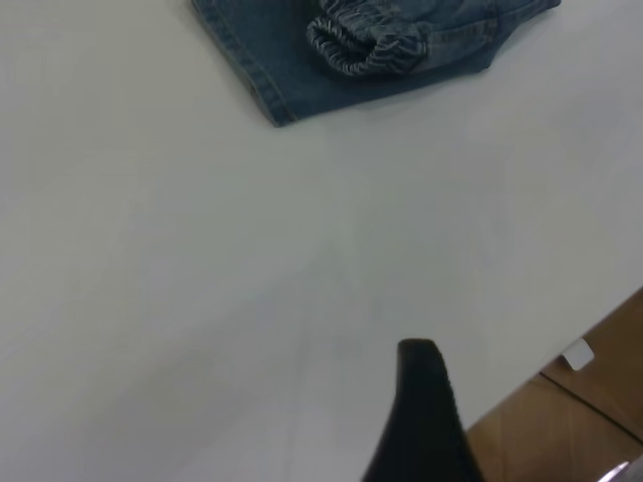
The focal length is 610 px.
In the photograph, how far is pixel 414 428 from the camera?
9.3 centimetres

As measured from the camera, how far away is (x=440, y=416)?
0.321ft
